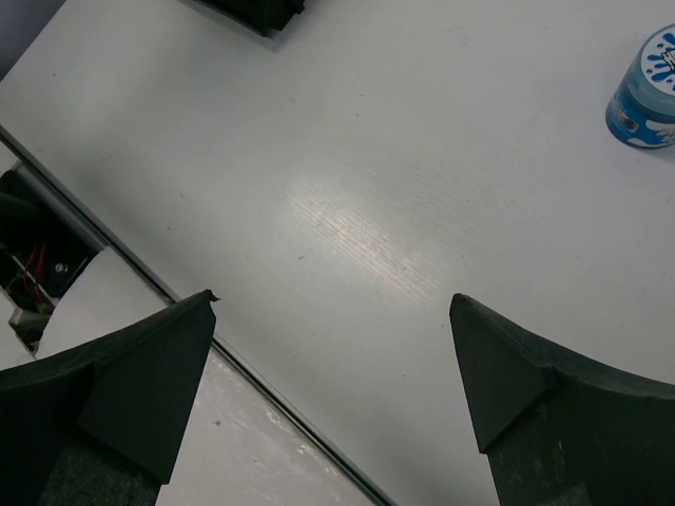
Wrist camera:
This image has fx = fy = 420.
What is the Euclidean distance between the spot at pixel [299, 189] and the white table seen at [369, 158] (meters)? Round it. Answer in a sentence.
Answer:
The distance from the spot at pixel [299, 189] to the white table seen at [369, 158] is 0.08 metres.
What depth would a depth sensor at the camera report for the white table seen at [369, 158] (meters)? Round it. Answer in a sentence.
Answer:
In camera coordinates, the white table seen at [369, 158] has a depth of 0.40 metres.
What's the range from the camera to the spot at pixel [521, 361] (meters)? Round it. Answer in a sentence.
Answer:
The spot at pixel [521, 361] has a depth from the camera of 0.09 metres.
Estimate the distance that separates the spot at pixel [512, 335] and the spot at pixel [559, 57]. In meters, please. Round it. Reply in plain English.
Answer:
Straight-line distance, the spot at pixel [512, 335] to the spot at pixel [559, 57]: 0.37 metres.
Looking at this photo, what's the depth of the spot at pixel [240, 253] (meters)? Round it. Answer in a sentence.
Answer:
The camera's distance to the spot at pixel [240, 253] comes out to 0.42 metres.
In this picture, how far from the camera is the spot at pixel [401, 252] (meters)? Round it. Answer in a sentence.
Answer:
The spot at pixel [401, 252] has a depth from the camera of 0.37 metres.
